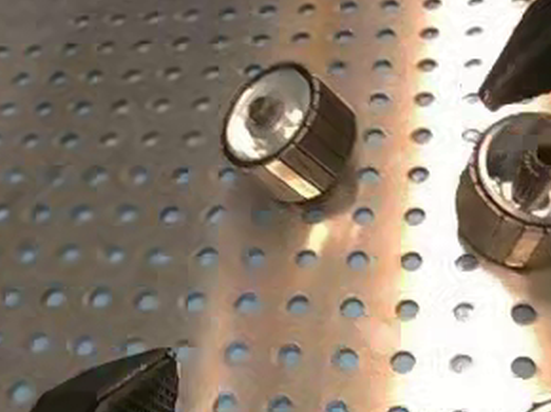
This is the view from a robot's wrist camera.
**Question:** open gripper how much for the metal roller at <287, 131>?
**Answer:** 51 mm

